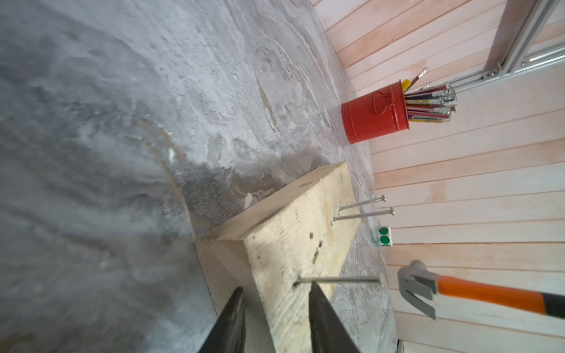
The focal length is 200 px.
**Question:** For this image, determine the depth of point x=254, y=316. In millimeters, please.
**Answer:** 95 mm.

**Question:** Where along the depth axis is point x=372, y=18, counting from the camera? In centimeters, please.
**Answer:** Looks like 41.7 cm.

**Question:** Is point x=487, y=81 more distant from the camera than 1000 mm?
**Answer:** No

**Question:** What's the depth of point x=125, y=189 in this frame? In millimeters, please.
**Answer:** About 88 mm.

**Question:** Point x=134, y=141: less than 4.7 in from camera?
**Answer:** Yes

